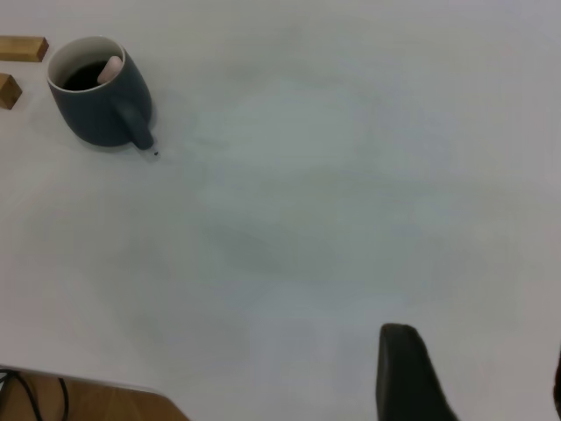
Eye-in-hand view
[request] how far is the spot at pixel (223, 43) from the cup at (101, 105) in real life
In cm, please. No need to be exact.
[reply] 20
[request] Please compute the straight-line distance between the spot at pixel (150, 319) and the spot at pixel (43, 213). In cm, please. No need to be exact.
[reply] 17
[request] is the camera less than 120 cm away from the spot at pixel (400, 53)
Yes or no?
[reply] yes
